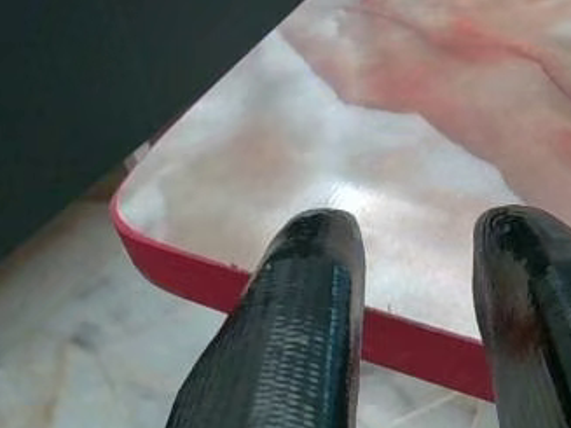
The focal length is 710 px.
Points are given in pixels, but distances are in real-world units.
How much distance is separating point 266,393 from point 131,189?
143 millimetres

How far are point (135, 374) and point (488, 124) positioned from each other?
974mm

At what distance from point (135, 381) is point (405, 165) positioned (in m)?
0.96

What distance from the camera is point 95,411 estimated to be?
1.05m

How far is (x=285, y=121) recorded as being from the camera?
207 mm

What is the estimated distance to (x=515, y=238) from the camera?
7.9 centimetres

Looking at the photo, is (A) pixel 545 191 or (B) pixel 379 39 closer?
(A) pixel 545 191

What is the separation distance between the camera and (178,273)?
18.0 centimetres

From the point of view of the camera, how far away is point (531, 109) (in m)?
0.19

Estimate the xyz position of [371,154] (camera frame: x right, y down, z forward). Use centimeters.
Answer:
(2.3, -1.6, 19.0)

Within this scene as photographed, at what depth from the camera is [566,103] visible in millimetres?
190

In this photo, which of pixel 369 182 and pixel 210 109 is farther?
pixel 210 109

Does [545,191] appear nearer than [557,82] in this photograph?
Yes

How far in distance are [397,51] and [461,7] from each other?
34 mm

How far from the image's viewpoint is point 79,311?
1212 mm

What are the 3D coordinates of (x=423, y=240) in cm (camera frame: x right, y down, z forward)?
(3.2, 0.6, 16.4)

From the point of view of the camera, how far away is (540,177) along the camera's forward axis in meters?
0.17

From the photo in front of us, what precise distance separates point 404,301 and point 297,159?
0.194ft

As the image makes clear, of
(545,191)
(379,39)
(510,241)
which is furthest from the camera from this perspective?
(379,39)

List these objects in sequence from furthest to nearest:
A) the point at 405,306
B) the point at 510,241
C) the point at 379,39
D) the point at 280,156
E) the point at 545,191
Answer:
the point at 379,39, the point at 280,156, the point at 545,191, the point at 405,306, the point at 510,241

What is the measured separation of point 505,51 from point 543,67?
0.01 metres

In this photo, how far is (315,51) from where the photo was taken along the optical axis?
0.23 meters

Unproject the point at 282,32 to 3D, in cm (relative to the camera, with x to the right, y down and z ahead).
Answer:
(-0.1, -6.4, 24.7)
